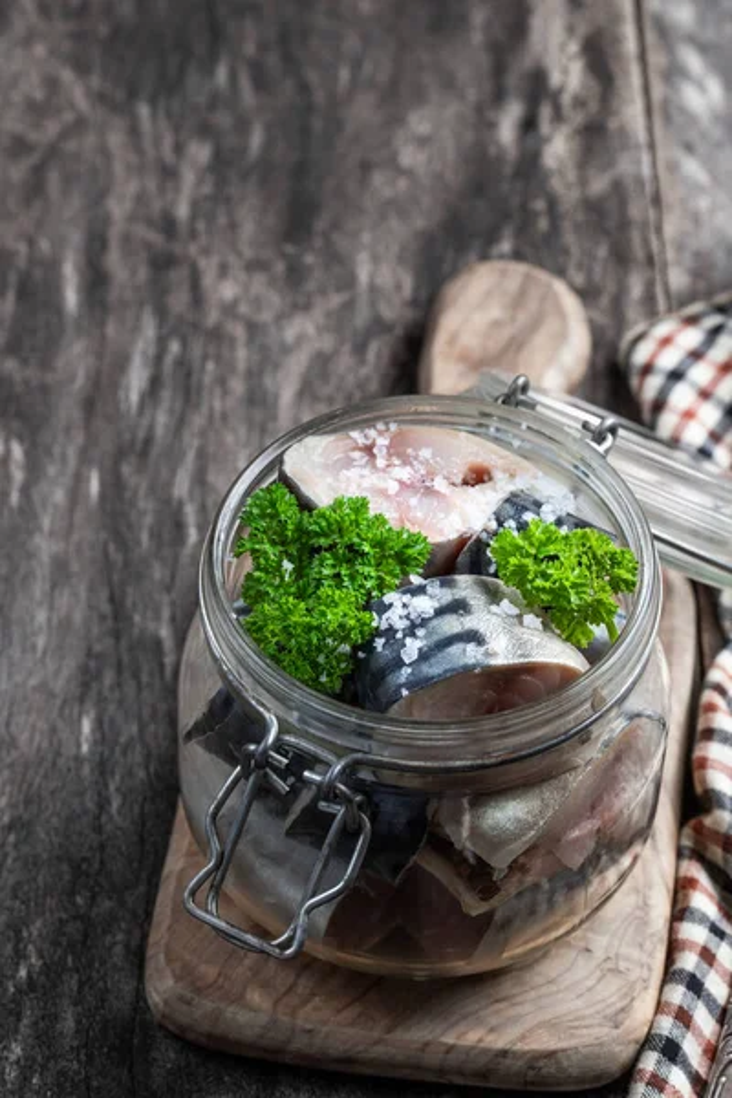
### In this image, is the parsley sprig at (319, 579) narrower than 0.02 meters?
No

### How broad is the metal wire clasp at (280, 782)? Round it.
I'd put it at 0.04 meters.

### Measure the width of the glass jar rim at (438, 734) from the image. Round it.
Around 0.10 meters across.

